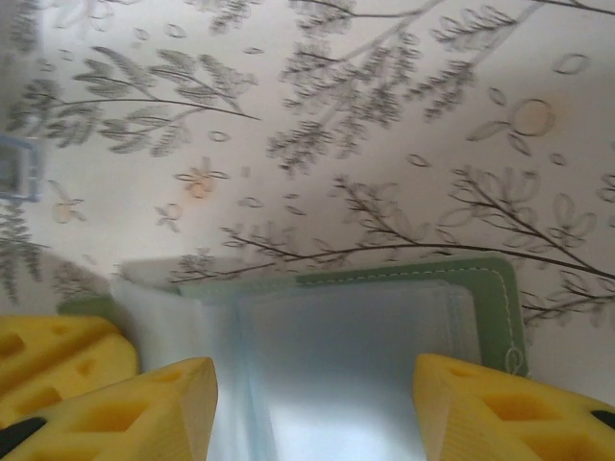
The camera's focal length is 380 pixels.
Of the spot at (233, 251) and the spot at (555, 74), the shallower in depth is the spot at (555, 74).
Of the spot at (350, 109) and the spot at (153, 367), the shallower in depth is the spot at (350, 109).
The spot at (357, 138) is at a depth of 104 millimeters.
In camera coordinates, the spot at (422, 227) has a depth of 101 millimeters.
